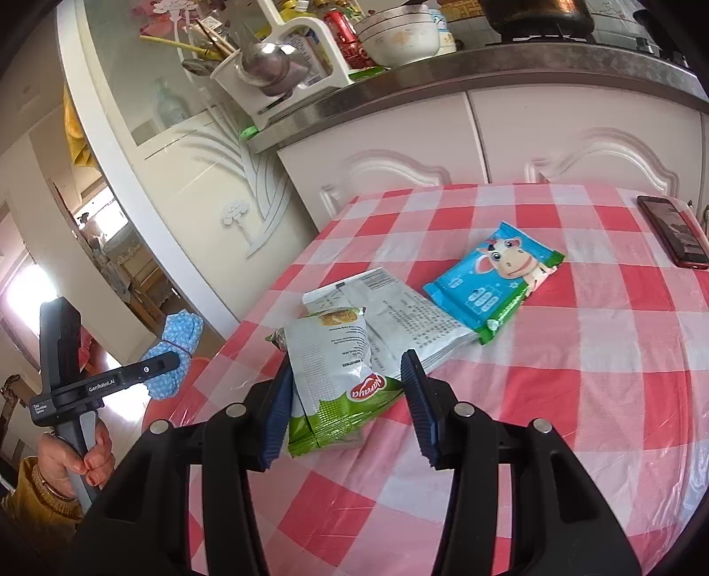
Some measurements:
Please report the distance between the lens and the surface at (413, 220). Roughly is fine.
35 cm

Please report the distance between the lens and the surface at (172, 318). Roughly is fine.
25 cm

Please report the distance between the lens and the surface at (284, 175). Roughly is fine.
64 cm

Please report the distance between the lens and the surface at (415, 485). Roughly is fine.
13 cm

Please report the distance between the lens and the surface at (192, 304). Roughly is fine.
47 cm

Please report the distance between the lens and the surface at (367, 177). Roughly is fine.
47 cm

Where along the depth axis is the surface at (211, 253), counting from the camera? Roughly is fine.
53 cm

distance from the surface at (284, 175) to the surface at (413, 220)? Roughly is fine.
43 cm

